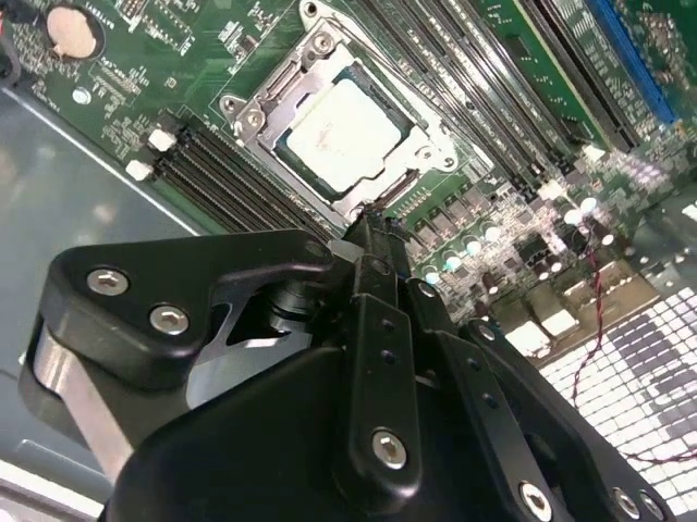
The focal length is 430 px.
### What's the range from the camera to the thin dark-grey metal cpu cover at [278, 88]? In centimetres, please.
19

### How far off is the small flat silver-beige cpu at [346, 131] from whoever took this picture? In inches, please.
8

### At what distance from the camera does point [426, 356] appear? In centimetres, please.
10

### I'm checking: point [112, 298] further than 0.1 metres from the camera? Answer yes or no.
No.

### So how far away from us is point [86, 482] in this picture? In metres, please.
0.12

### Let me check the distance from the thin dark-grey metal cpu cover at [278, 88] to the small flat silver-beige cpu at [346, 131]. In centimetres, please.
4

